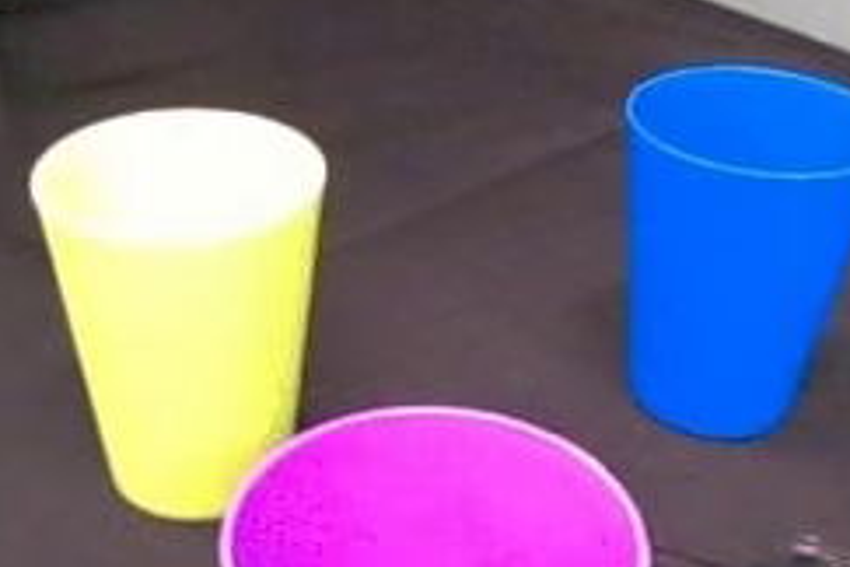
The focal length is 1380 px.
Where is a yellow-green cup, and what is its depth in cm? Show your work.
Location: (204, 390)
Edge pixels: (76, 341), (312, 276)
Size in the image = √((312 - 76)² + (341 - 276)²) = 245 px
Actual size ≈ 5.3 cm
Depth = focal length × actual size / size in the image = 1380 × 5.3 / 245 = 29.9 cm
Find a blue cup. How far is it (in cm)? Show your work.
Location: (715, 320)
Edge pixels: (762, 68), (762, 435)
Size in the image = 435 - 68 = 367 px
Actual size ≈ 9.5 cm
Depth = focal length × actual size / size in the image = 1380 × 9.5 / 367 = 35.7 cm
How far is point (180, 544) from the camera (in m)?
0.322
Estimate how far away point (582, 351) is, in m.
0.393
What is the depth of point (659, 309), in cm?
34.4
